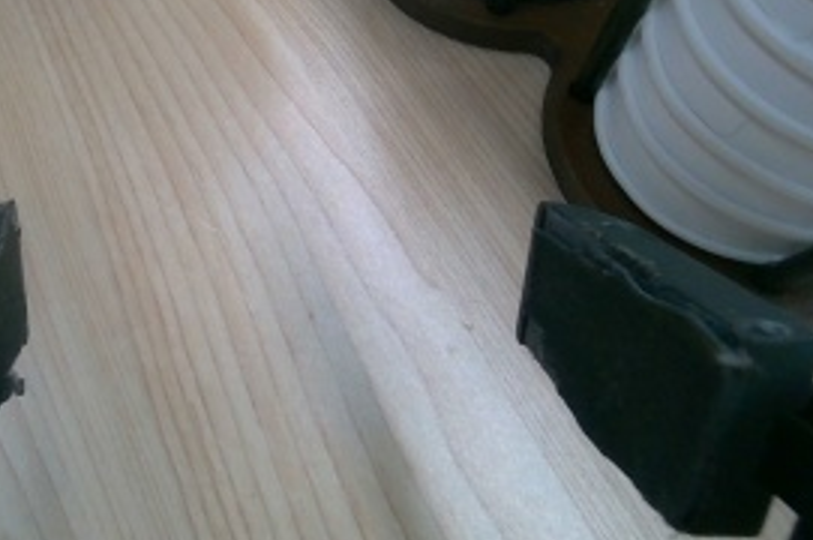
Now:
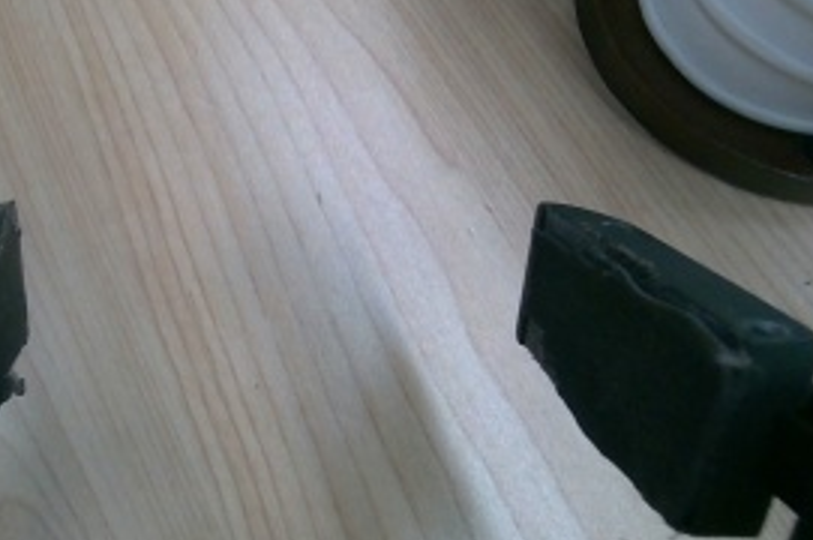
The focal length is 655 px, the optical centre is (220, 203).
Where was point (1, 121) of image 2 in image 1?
[24, 239]
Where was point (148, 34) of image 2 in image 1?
[157, 160]
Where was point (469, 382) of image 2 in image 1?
[450, 494]
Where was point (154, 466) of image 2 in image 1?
out of view
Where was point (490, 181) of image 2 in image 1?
[468, 300]
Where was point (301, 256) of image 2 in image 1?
[294, 370]
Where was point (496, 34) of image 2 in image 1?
[472, 162]
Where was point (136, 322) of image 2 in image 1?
[142, 432]
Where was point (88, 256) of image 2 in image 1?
[99, 368]
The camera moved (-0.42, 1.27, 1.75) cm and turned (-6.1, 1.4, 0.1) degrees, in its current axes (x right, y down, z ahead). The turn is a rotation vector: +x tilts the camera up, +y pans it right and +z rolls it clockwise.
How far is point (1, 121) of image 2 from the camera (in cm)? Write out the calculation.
Match in image 1: (24, 239)
Lens distortion: small
Without the rotation = (24, 239) rotated by (6.1, -1.4, -0.1) degrees = (6, 170)
Parallax in y = 170 - 121 = 49 px
Pixels from centre = 170 - 203 = -33 px
Depth = (focal length × move down - pixels from centre × move ahead) / parallax = (655 × 1.27 - (-33) × 1.75) / 49 = (831.85 - (-57.75)) / 49 = 889.6 / 49 = 18.2 cm
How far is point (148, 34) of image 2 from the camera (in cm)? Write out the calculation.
Match in image 1: (157, 160)
Lens distortion: small
Without the rotation = (157, 160) rotated by (6.1, -1.4, -0.1) degrees = (140, 89)
Parallax in y = 89 - 34 = 55 px
Pixels from centre = 89 - 203 = -114 px
Depth = (focal length × move down - pixels from centre × move ahead) / parallax = (655 × 1.27 - (-114) × 1.75) / 55 = (831.85 - (-199.5)) / 55 = 1031.35 / 55 = 18.8 cm
